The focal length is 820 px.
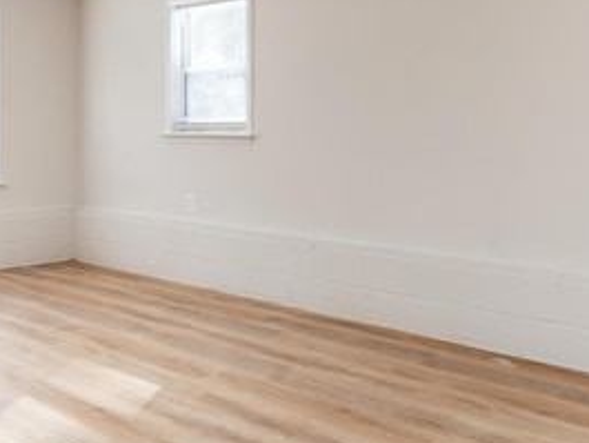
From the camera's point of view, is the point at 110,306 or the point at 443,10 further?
the point at 110,306

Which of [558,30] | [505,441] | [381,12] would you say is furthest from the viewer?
[381,12]

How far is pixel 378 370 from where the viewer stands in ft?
13.7

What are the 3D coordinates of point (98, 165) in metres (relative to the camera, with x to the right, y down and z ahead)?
(-1.71, -0.50, 7.29)

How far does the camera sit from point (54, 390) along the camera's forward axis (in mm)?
3889

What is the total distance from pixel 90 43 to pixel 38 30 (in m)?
0.44

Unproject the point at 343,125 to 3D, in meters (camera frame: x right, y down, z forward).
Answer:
(0.32, -0.61, 5.20)

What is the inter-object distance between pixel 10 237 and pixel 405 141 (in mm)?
3861

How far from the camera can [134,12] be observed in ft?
22.2

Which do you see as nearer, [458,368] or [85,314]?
[458,368]

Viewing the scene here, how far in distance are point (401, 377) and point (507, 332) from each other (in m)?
0.74

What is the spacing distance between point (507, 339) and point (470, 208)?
74 centimetres

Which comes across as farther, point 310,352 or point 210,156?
point 210,156

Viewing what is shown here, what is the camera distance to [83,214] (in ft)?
24.4

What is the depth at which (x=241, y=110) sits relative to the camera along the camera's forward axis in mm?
6012

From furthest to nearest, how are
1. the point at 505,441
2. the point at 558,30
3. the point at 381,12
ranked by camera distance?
the point at 381,12
the point at 558,30
the point at 505,441

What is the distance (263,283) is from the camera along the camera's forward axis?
5.77 metres

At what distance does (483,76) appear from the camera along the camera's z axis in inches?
175

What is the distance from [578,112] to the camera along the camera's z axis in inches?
160

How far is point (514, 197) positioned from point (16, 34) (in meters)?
4.65

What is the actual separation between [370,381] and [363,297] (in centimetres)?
119

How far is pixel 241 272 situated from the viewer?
594 cm

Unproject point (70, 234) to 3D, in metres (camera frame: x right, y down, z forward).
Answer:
(-2.00, 0.10, 7.51)
